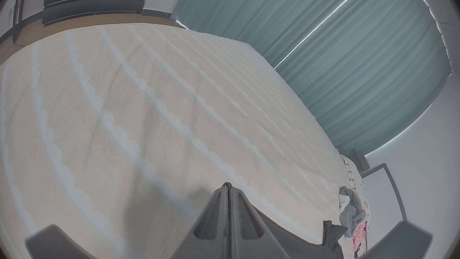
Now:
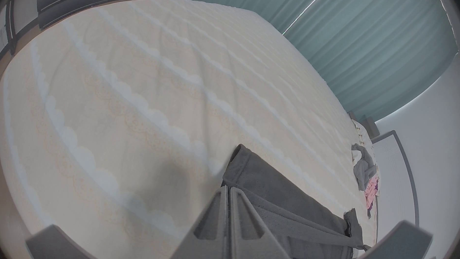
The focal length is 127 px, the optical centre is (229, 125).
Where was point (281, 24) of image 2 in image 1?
[275, 57]
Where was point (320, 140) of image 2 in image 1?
[302, 200]
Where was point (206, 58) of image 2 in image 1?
[162, 110]
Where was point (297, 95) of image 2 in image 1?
[280, 147]
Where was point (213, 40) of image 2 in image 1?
[182, 82]
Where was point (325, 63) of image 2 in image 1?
[316, 97]
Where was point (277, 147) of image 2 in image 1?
hidden
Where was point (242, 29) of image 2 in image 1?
[227, 64]
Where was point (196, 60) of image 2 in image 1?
[146, 115]
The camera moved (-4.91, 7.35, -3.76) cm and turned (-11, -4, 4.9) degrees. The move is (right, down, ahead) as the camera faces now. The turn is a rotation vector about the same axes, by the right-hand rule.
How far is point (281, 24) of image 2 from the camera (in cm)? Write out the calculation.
Same point in image 1: (275, 57)
Lens distortion: too large to triangulate
Depth ≈ 104.0 cm
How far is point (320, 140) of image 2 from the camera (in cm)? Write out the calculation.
Same point in image 1: (302, 200)
Lens distortion: too large to triangulate
Depth ≈ 31.2 cm
